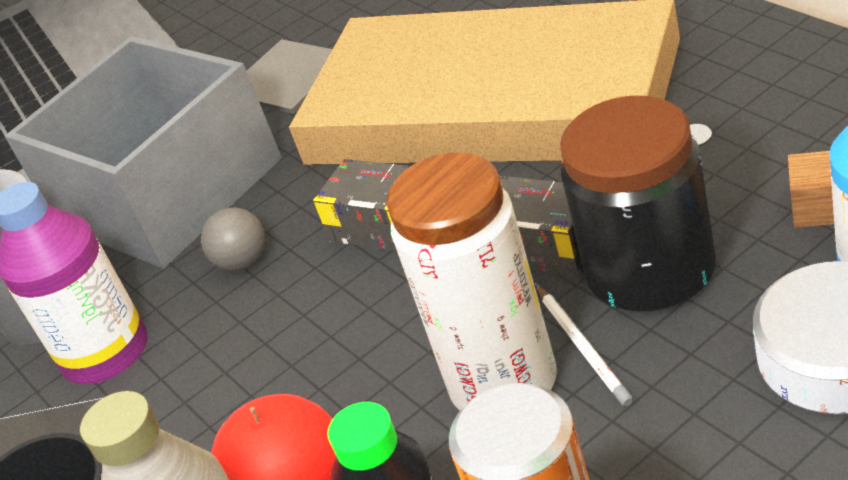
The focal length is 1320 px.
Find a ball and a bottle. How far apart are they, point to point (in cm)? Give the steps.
Ball: pixel (233, 239), depth: about 86.5 cm
Bottle: pixel (67, 288), depth: about 79.8 cm
Offset across the image: about 9.5 cm
Depth offset = 86.5 - 79.8 = 6.7 cm
Total distance = sqrt(offset across the image^2 + depth offset^2) = sqrt(9.5^2 + 6.7^2) = 11.6 cm
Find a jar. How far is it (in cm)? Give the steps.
Pixel: (638, 203)
Edges: (615, 98), (663, 308)
Apparent span = sqrt((663 - 615)^2 + (308 - 98)^2) = 215 px
Physical span: about 12.3 cm
Depth = focal length * physical span / apparent span = 1320 * 12.3 / 215 = 75.5 cm
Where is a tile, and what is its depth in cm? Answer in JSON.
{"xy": [287, 74], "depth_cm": 105.9}
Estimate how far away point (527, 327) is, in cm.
69.9
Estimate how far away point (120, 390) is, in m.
0.835
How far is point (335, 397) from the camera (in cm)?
78.2
